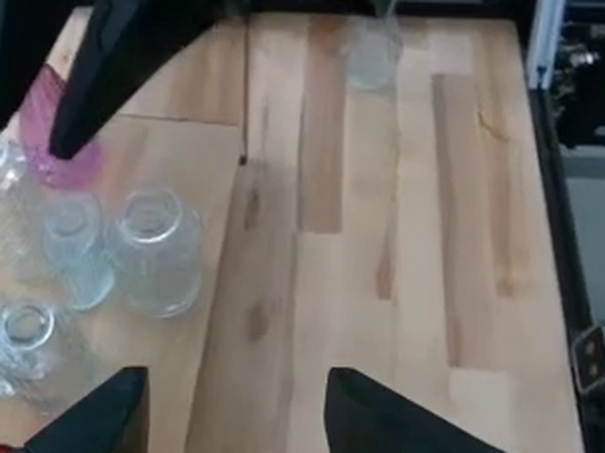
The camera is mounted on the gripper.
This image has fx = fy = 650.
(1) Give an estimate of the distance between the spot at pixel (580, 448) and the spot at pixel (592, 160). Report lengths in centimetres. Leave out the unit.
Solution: 146.5
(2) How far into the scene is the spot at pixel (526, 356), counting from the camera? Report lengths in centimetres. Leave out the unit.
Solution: 55.0
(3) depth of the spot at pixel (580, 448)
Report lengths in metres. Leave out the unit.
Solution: 0.509
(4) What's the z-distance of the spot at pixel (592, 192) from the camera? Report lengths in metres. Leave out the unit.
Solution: 1.774
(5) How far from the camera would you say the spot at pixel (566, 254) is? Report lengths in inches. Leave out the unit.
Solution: 24.0
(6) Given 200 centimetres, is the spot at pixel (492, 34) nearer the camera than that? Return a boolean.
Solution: true
